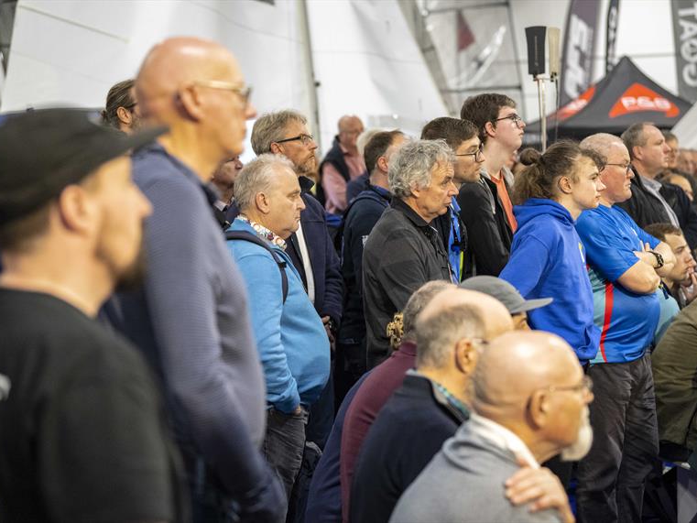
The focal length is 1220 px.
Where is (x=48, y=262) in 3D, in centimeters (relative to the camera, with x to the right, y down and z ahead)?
(-46, 0, 187)

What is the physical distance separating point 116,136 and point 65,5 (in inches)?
272

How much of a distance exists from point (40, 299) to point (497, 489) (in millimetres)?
1169

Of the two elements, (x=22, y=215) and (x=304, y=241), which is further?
(x=304, y=241)

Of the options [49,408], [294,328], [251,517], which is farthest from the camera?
[294,328]

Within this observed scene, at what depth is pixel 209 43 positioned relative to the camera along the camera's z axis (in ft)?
8.87

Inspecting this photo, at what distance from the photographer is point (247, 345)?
2.53 m

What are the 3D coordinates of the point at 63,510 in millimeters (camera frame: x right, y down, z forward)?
(-397, 347, 1698)

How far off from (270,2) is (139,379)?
28.9 ft

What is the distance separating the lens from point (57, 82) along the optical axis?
27.9 ft

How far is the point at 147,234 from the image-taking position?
7.90 feet

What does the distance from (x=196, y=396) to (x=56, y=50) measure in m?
6.67

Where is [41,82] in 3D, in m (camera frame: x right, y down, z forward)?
(-2.14, -1.24, 8.48)

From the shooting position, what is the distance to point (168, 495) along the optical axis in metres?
1.80

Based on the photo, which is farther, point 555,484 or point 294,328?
point 294,328

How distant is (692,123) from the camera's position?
12.1 m

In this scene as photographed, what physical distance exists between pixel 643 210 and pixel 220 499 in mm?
5138

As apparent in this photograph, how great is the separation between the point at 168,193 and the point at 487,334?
1.09 meters

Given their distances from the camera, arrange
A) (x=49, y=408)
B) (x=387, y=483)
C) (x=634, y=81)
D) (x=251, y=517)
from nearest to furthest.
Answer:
(x=49, y=408), (x=251, y=517), (x=387, y=483), (x=634, y=81)

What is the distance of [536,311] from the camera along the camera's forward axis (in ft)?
16.8

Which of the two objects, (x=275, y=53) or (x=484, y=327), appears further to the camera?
(x=275, y=53)

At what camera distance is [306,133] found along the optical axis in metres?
5.76

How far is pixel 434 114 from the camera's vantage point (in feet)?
38.2
